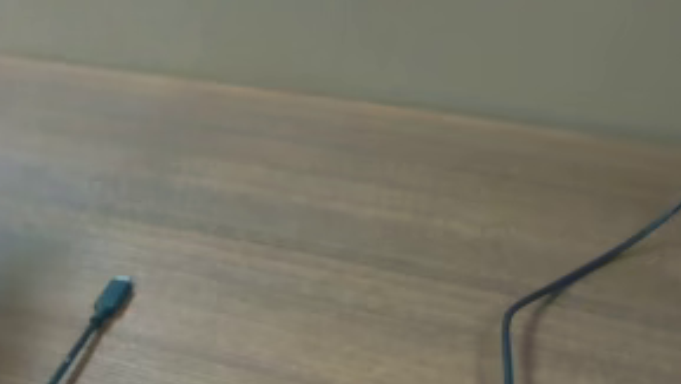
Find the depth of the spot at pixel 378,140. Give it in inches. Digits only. 23.4
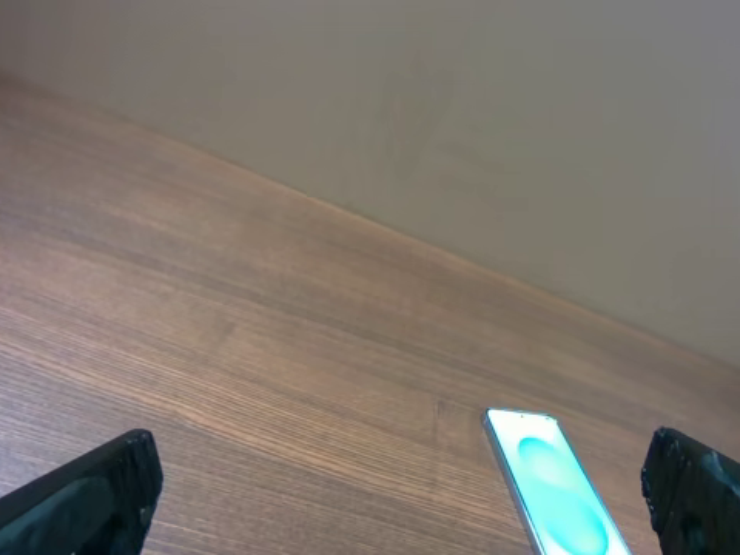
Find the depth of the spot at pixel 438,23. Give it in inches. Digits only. 20.2
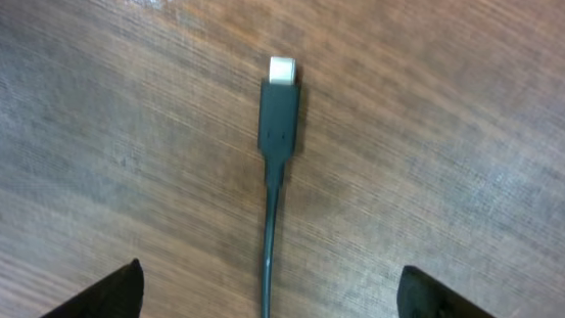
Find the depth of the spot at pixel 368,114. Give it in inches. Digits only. 4.2
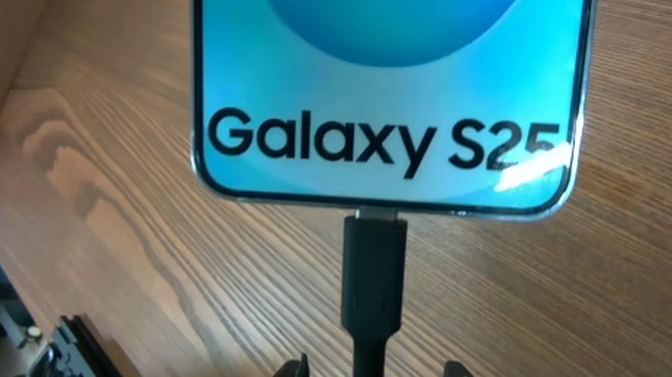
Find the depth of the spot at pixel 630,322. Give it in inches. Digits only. 9.3
